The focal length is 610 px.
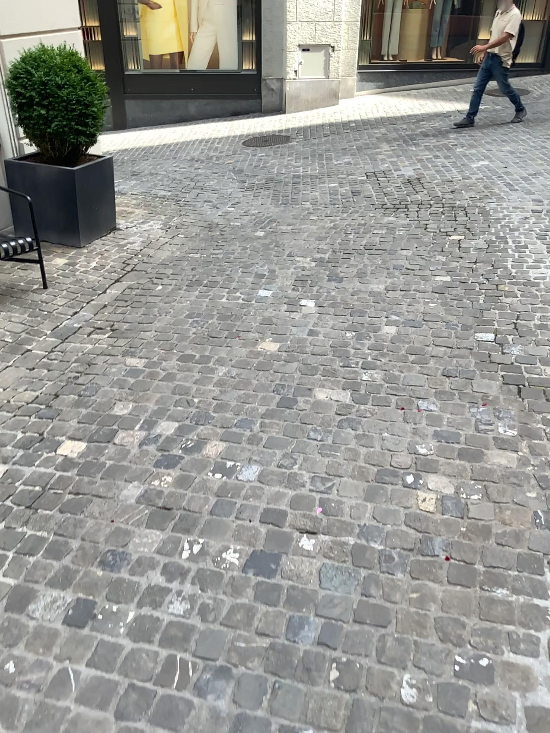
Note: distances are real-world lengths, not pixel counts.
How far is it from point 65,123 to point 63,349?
2046 millimetres

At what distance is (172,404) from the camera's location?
9.19 ft

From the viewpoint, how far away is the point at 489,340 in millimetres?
3191

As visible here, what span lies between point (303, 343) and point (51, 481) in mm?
1499

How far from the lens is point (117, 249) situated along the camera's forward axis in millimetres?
4828

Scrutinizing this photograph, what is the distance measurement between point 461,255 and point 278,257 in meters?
1.34

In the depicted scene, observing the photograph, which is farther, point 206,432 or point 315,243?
point 315,243

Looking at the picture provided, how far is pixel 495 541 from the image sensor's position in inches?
77.1

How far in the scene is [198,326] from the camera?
3.55m

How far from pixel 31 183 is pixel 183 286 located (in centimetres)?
155

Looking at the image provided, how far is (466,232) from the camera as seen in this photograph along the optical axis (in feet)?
16.0

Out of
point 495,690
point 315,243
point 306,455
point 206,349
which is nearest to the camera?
point 495,690

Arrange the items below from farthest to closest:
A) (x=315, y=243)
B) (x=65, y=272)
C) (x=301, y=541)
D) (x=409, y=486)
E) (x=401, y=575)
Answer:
(x=315, y=243), (x=65, y=272), (x=409, y=486), (x=301, y=541), (x=401, y=575)

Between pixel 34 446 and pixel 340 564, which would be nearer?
pixel 340 564

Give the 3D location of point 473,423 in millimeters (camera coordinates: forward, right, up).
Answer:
(2549, 833, -273)

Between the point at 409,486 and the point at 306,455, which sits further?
the point at 306,455

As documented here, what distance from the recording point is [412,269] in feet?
13.8

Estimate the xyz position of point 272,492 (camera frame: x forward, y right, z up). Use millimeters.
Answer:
(2230, -6, -491)

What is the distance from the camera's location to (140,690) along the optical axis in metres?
1.56

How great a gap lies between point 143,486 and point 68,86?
3470 mm

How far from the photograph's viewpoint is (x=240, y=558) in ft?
6.38

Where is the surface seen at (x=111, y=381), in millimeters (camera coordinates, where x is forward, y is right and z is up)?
(3025, -806, -111)

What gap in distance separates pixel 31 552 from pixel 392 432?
1430 millimetres
